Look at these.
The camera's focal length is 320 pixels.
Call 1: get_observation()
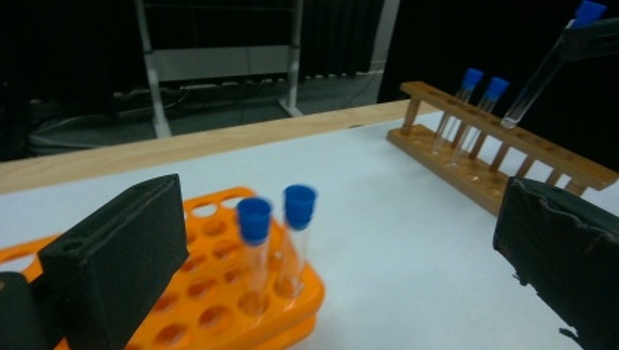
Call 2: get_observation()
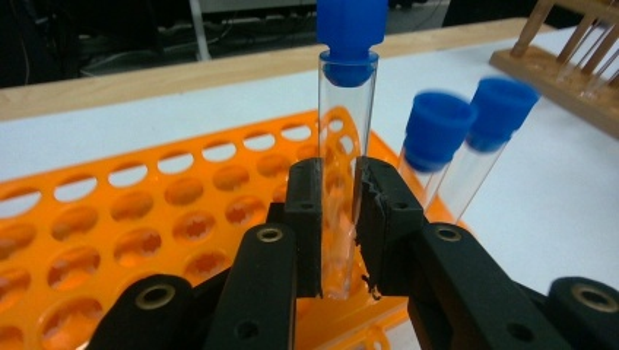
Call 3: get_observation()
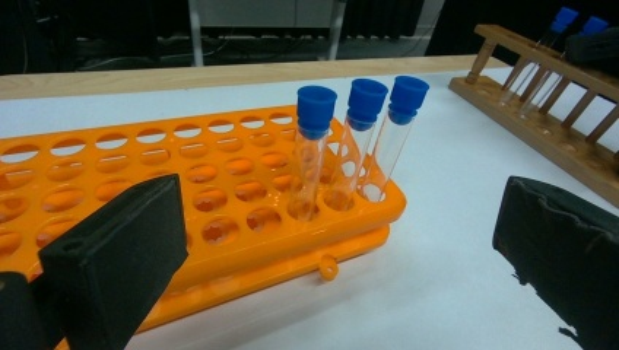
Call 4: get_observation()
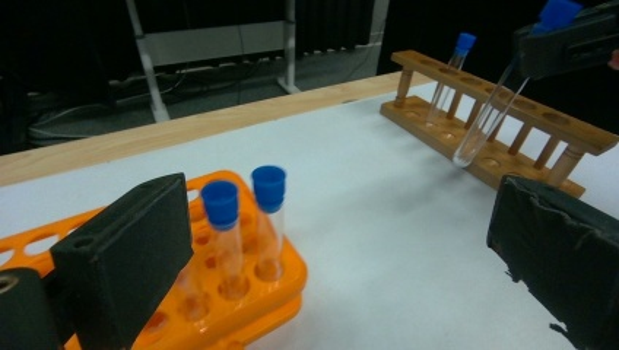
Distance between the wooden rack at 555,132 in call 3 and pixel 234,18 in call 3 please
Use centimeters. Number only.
157
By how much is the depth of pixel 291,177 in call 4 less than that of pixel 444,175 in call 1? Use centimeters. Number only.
6
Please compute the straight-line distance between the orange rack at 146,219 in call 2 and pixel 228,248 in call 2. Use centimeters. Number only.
4
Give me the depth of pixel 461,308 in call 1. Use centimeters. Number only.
25
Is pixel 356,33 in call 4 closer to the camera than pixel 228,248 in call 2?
No
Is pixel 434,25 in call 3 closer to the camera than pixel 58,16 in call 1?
No
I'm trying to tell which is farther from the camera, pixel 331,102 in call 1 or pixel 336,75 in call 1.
pixel 336,75 in call 1
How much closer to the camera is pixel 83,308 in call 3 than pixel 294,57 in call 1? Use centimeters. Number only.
171
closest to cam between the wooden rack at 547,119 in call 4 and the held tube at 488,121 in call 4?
held tube
